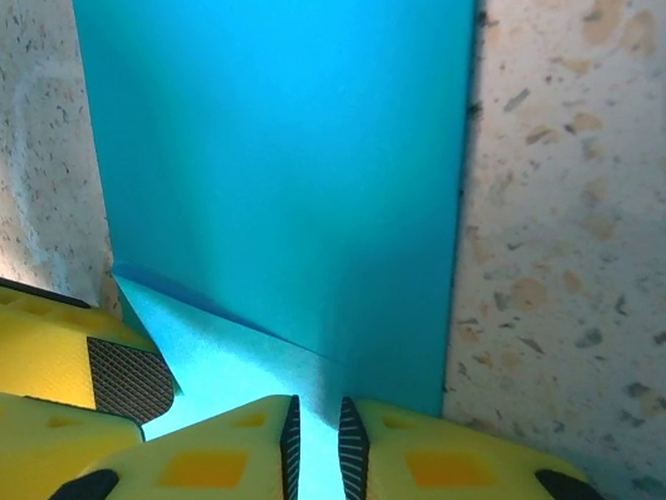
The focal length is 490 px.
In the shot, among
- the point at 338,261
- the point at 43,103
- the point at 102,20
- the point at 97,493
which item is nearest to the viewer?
the point at 97,493

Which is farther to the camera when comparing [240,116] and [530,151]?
[240,116]

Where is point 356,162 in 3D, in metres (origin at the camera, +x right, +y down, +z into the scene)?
(0.004, -0.014, 0.076)

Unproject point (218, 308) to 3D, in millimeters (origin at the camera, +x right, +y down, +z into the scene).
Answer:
(-26, 13, 109)

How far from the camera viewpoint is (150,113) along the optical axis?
0.104m

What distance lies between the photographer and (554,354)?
0.067 meters

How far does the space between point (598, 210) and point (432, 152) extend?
0.071 feet

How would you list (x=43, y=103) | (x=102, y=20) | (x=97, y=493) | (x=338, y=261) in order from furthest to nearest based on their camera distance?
1. (x=43, y=103)
2. (x=102, y=20)
3. (x=338, y=261)
4. (x=97, y=493)

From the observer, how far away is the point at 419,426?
0.250 ft

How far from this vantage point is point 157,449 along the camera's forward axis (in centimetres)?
6.8

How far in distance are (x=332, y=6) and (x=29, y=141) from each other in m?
0.117

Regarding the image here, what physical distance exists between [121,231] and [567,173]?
0.106m

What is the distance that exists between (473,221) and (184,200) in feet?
0.210

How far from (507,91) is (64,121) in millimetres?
115

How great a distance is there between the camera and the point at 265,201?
0.090 meters

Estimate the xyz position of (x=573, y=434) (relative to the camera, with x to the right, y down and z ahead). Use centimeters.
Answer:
(3.3, 2.5, 6.9)

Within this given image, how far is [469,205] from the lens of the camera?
0.068 meters

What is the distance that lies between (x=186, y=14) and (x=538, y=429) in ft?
0.299

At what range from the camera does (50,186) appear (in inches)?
5.62

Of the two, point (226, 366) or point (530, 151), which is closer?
point (530, 151)

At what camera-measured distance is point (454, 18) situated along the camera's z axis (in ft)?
0.200

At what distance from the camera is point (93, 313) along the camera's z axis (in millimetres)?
136

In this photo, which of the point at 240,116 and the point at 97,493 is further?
the point at 240,116
